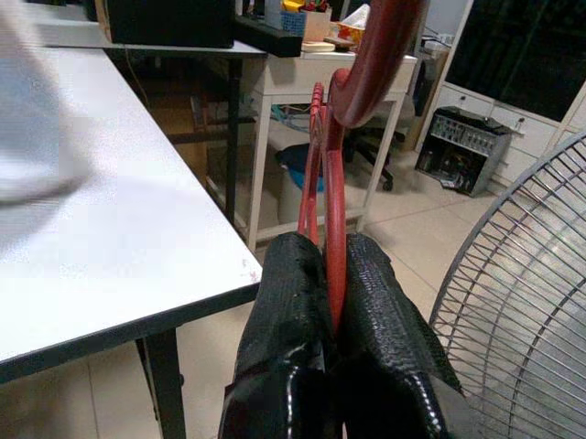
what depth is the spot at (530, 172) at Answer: Roughly 0.224m from the viewpoint.
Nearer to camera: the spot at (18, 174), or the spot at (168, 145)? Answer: The spot at (18, 174) is nearer the lens.
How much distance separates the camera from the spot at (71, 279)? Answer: I'd say 0.239m.
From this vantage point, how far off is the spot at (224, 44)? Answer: 0.954m or so.
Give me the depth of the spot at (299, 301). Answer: Depth: 0.062m.
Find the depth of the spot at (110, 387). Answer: 0.929m, roughly.
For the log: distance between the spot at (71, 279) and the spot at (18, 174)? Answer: 0.133m or so.
